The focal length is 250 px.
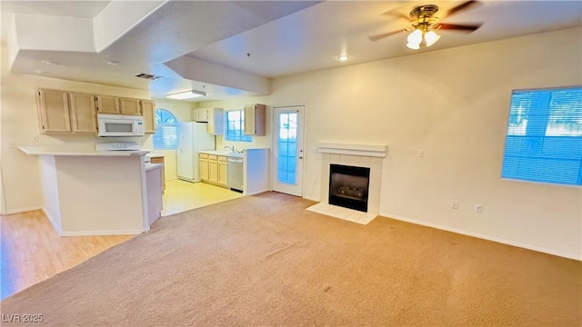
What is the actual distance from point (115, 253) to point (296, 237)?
215cm

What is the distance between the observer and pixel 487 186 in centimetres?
335

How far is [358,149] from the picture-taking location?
14.3 feet

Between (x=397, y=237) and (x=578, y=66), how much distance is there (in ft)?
9.22

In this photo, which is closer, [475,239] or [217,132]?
[475,239]

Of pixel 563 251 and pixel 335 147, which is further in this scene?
pixel 335 147

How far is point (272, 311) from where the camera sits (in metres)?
1.98

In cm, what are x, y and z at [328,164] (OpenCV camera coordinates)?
(74, 3, 481)

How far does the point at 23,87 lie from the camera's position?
406 centimetres

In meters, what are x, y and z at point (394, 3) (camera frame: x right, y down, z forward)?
(0.95, -1.48, 2.27)

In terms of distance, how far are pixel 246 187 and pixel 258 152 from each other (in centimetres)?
85

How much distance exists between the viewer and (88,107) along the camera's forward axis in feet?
14.9

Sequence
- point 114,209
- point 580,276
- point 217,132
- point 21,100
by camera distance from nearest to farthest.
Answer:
point 580,276 → point 114,209 → point 21,100 → point 217,132

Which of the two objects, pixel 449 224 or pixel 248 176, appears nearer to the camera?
pixel 449 224

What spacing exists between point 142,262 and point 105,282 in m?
0.38

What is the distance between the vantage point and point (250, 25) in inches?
82.0

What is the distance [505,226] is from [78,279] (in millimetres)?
4964

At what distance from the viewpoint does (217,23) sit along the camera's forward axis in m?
2.01

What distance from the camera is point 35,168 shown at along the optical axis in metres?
4.28

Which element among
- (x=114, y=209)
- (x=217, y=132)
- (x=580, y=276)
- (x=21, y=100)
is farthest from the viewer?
(x=217, y=132)

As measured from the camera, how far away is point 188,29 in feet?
7.02

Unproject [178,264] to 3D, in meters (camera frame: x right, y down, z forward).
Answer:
(-1.20, 1.08, 2.61)

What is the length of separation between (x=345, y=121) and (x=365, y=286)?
3.00 m
